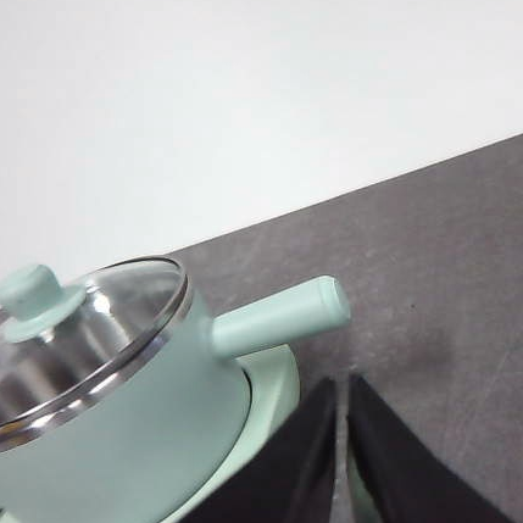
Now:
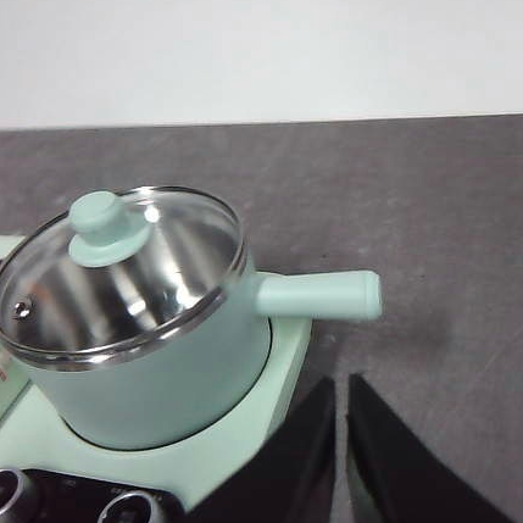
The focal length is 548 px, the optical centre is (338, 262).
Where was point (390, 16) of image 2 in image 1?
[328, 96]
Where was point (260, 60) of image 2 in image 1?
[222, 172]
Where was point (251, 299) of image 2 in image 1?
[205, 341]
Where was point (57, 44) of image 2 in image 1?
[38, 213]
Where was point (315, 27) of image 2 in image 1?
[263, 127]
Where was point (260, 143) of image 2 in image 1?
[238, 246]
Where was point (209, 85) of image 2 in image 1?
[182, 210]
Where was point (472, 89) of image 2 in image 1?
[425, 139]
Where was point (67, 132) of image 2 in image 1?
hidden
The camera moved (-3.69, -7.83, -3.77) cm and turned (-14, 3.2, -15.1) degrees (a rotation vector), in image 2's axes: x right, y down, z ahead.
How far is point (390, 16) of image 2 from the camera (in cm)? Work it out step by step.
In image 1: (328, 96)
Lens distortion: small
With the camera's turn undone = (328, 96) rotated by (14, -3.2, 15.1) degrees = (362, -64)
Shift in y = -64 - 16 = -80 px
Pixels from centre = -64 - 262 = -326 px
Depth = (focal length * move down - pixels from centre * move ahead) / shift = (548 * (-7.83) - (-326) * (-3.77)) / (-80) = (-4290.84 - 1229.02) / (-80) = -5519.86 / (-80) = 69.0 cm
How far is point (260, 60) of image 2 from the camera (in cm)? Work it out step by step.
In image 1: (222, 172)
Lens distortion: small
With the camera's turn undone = (222, 172) rotated by (14, -3.2, 15.1) degrees = (228, -10)
Shift in y = -10 - 60 = -70 px
Pixels from centre = -10 - 262 = -272 px
Depth = (focal length * move down - pixels from centre * move ahead) / shift = (548 * (-7.83) - (-272) * (-3.77)) / (-70) = (-4290.84 - 1025.44) / (-70) = -5316.28 / (-70) = 75.9 cm
